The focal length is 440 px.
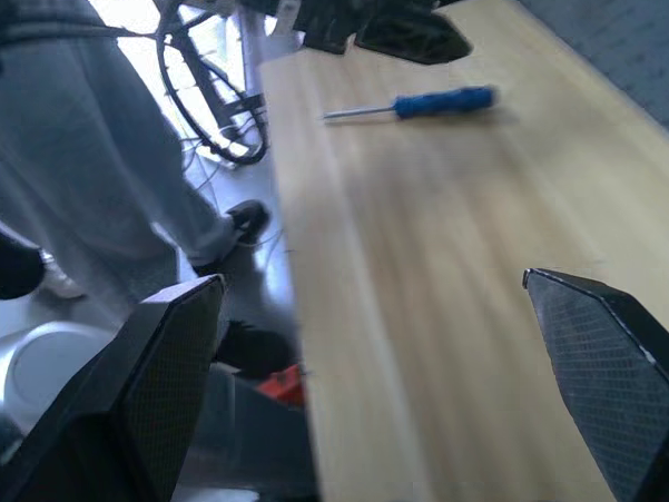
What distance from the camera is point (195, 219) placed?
1045 mm

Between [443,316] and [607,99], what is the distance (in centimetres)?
24.2

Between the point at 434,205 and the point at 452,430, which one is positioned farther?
the point at 434,205

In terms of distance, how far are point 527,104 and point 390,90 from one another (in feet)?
0.42

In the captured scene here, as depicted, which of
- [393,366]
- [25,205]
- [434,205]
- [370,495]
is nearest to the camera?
[370,495]

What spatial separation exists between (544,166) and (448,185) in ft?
0.24

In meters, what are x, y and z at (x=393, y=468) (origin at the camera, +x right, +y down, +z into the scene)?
(0.030, 0.111, 0.223)

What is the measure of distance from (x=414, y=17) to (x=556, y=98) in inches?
7.14

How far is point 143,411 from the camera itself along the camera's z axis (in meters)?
0.07

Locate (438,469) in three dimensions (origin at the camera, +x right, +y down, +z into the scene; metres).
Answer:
(0.052, 0.109, 0.218)

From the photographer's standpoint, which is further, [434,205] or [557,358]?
[434,205]

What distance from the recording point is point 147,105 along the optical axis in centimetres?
78.2

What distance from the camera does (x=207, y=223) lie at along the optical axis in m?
1.10

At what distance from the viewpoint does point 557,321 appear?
3.58 inches

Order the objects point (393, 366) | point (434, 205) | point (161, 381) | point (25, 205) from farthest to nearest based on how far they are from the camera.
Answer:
point (25, 205) > point (434, 205) > point (393, 366) > point (161, 381)

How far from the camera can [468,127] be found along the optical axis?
14.46 inches

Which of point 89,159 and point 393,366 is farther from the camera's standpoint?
point 89,159

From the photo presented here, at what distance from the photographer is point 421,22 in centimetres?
25.5

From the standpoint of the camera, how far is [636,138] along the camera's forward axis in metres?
0.32

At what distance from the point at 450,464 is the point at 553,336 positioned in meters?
0.15

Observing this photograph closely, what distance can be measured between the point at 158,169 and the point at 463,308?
0.76m

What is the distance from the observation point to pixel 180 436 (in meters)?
0.08

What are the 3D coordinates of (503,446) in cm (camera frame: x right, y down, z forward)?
(8.4, 9.8, 21.8)
